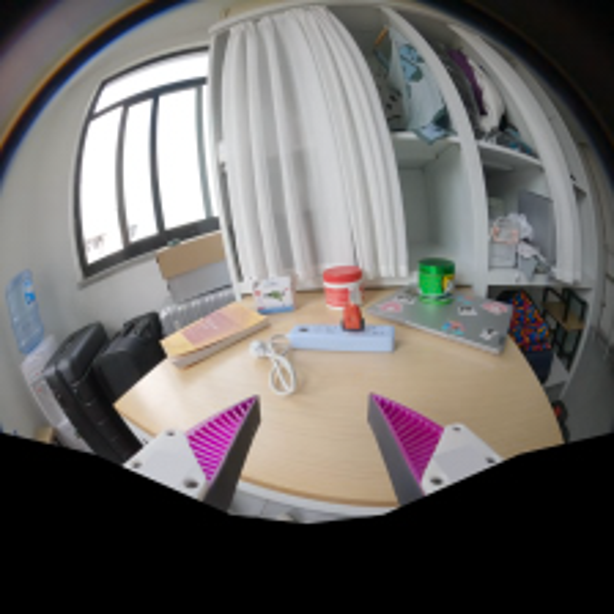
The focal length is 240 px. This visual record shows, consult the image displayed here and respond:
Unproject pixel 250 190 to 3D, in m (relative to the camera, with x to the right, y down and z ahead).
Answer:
(-0.155, -0.317, 0.589)

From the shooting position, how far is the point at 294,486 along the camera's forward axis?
18.7cm

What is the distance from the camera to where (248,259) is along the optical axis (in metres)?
0.651

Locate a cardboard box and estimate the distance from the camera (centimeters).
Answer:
(195, 256), 89.2 centimeters

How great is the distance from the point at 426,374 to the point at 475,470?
28.5 cm

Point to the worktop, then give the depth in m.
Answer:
(316, 398), 0.310 m

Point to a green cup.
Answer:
(434, 278)

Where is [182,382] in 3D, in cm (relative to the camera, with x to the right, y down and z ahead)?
(-22.7, 13.8, 37.7)

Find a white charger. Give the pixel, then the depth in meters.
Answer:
[259, 349], 0.406 meters

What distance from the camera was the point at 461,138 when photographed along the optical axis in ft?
1.420

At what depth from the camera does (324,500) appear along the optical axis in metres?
0.177

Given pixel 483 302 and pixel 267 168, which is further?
pixel 267 168

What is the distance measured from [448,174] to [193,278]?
109.1 cm

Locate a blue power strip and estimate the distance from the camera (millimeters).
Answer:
(335, 341), 407 millimeters

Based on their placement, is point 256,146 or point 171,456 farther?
point 256,146

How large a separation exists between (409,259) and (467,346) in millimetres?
535

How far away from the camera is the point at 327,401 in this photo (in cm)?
30.2

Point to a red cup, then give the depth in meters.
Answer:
[341, 286], 0.548 meters

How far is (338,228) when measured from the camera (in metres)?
0.611

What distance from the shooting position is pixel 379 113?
1.474ft

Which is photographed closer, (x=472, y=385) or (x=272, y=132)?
(x=472, y=385)

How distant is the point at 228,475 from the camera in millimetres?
76

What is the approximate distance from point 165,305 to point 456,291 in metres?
1.073
